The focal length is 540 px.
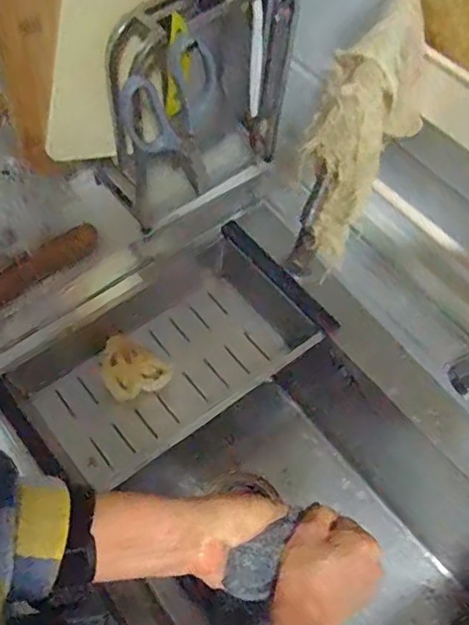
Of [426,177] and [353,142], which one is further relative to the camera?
[426,177]

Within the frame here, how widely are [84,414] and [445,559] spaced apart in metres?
0.502

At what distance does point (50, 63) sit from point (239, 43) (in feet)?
0.700

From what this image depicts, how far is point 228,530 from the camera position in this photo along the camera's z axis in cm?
40.8

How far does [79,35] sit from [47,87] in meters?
0.062

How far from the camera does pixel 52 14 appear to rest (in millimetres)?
565

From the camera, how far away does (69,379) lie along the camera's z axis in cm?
63.9

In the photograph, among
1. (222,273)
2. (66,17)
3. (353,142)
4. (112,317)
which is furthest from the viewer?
(222,273)

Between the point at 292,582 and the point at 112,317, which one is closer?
the point at 292,582

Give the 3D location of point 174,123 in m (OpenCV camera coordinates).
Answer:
(-0.071, -0.198, 0.629)

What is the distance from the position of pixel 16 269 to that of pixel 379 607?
64.8 centimetres

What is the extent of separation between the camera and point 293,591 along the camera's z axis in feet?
1.285

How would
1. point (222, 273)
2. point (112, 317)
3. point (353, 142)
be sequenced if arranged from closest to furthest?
point (353, 142) → point (112, 317) → point (222, 273)

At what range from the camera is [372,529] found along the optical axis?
749 mm

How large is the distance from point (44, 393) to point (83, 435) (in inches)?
2.74

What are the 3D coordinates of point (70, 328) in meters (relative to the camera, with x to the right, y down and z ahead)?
(-0.208, 0.023, 0.668)

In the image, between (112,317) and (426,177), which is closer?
(426,177)

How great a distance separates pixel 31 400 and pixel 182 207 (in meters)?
0.330

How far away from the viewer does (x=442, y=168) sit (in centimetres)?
60.7

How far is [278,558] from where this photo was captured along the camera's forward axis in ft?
1.386

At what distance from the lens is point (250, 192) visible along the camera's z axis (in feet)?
2.621

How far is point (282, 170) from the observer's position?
2.589ft

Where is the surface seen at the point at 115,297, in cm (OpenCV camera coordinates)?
(-15.7, -1.6, 70.0)
